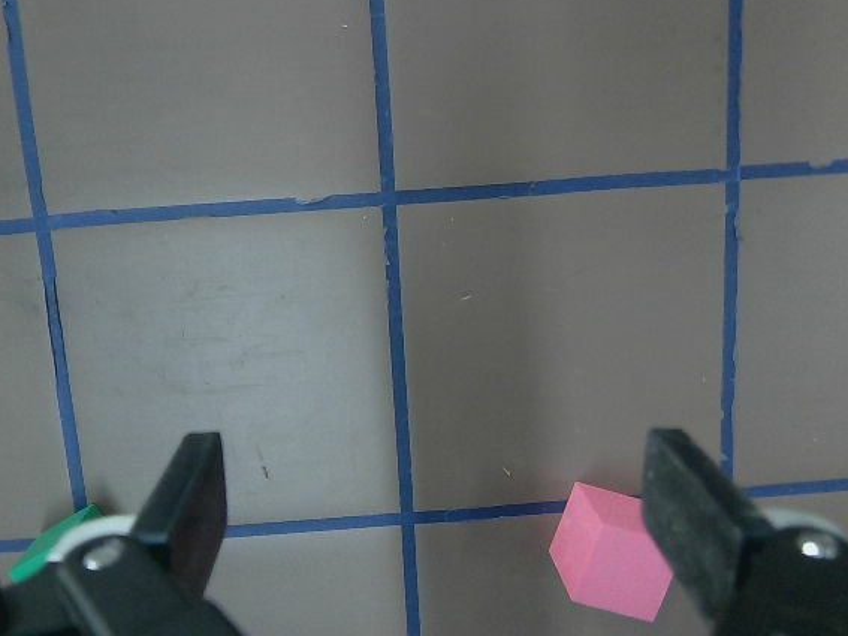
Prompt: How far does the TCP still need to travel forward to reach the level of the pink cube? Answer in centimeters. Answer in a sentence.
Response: To be level with the pink cube, the gripper must still advance 26.5 cm.

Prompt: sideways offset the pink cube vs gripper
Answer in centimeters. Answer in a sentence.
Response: The sideways correction needed to align the end effector with the pink cube is 13.3 cm right.

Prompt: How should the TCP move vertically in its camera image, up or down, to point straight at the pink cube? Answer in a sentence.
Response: In this camera frame, the fingers aim at the pink cube once they move down.

